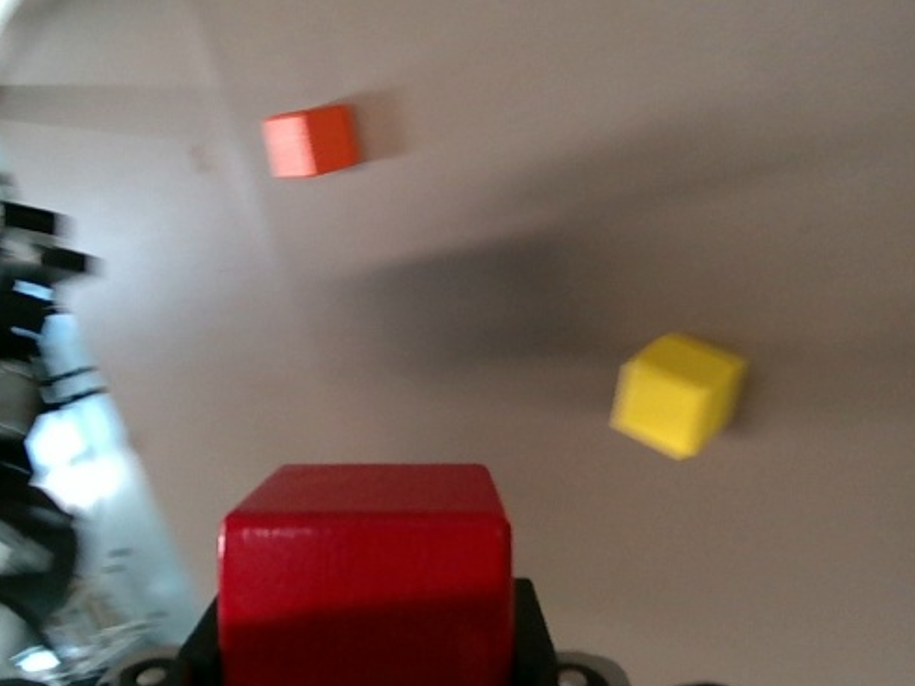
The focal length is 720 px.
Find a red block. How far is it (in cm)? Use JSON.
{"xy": [364, 601], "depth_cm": 12.8}
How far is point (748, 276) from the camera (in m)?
0.400
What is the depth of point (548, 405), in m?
0.542
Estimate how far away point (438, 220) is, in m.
0.549
